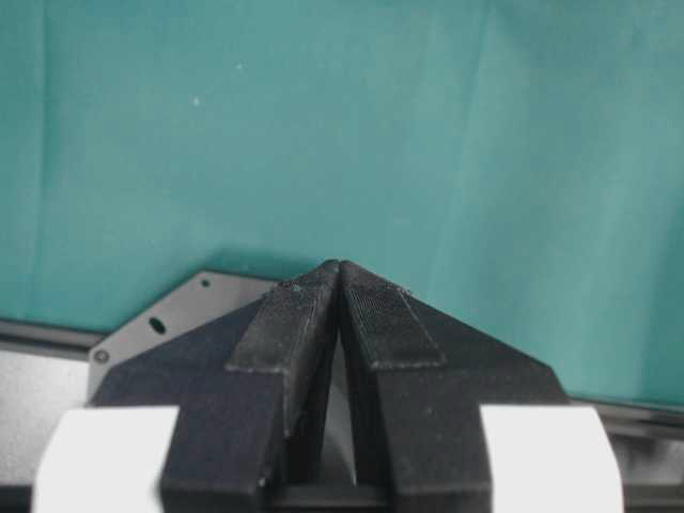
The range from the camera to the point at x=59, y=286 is 41.1 cm.
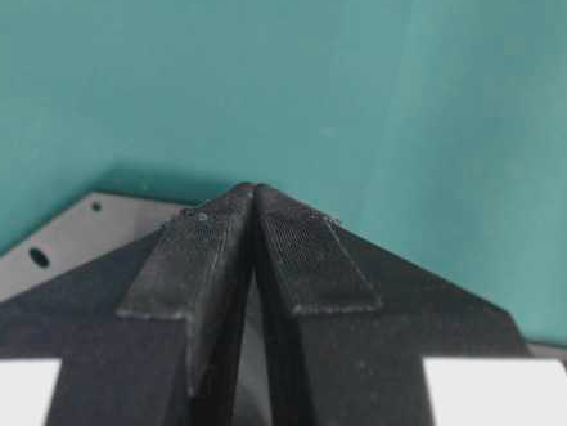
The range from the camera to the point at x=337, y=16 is 39.4 cm.
